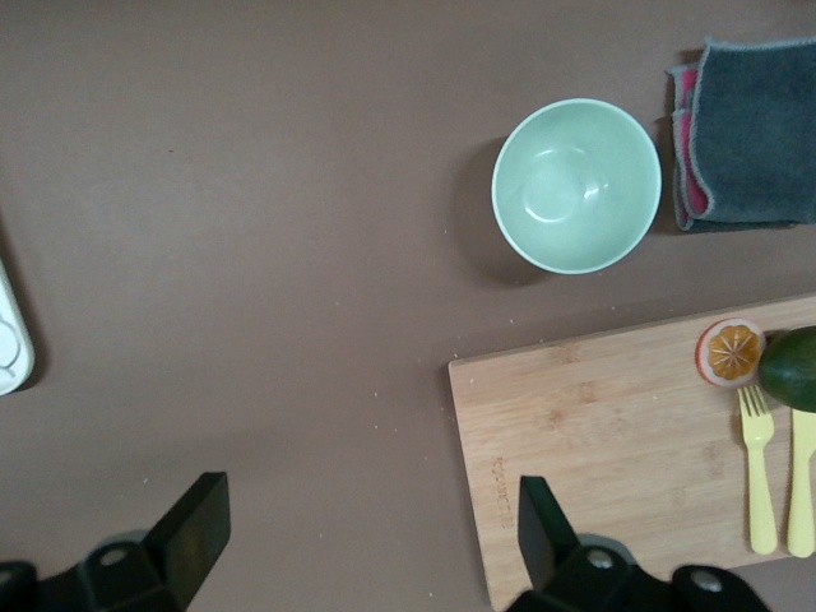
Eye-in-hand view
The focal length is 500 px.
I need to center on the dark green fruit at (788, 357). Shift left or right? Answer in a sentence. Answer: To center on the dark green fruit at (788, 357), the arm must translate right.
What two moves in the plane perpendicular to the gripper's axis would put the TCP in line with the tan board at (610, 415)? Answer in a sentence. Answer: To line the gripper up with the tan board at (610, 415) in its own frame, it should move 0.180 m right and 0.059 m down.
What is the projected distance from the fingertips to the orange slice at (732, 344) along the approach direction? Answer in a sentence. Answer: Ignoring sideways offset, the orange slice at (732, 344) is ahead of the fingertips along the tool axis by 0.236 m.
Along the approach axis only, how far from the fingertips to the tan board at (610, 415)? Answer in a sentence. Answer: The tan board at (610, 415) lies ahead of the gripper tips, along the gripper axis, by 0.242 m.
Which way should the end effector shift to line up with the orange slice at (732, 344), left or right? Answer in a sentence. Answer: Horizontally, the orange slice at (732, 344) is offset from the gripper to the right.
